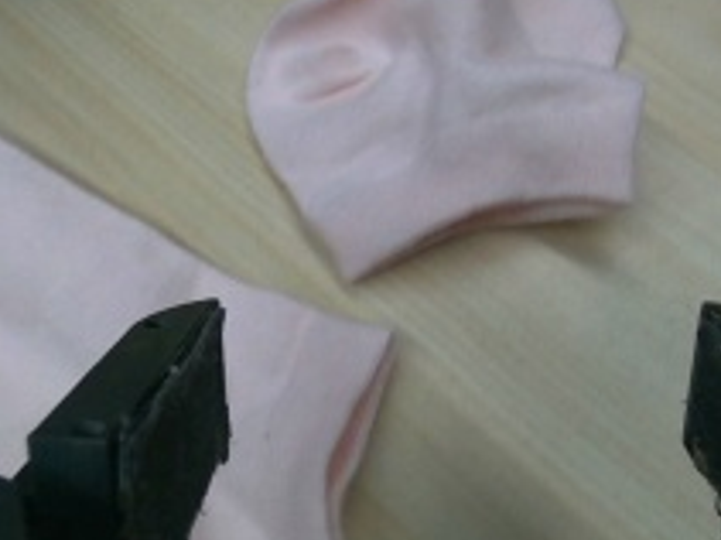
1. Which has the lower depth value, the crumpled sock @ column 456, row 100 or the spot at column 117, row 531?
The spot at column 117, row 531 is closer to the camera.
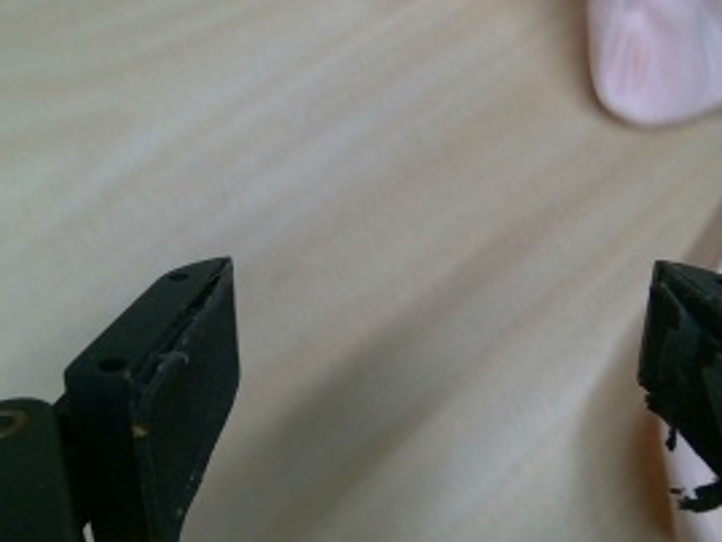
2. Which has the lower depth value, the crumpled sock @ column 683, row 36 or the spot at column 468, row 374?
The spot at column 468, row 374 is closer to the camera.
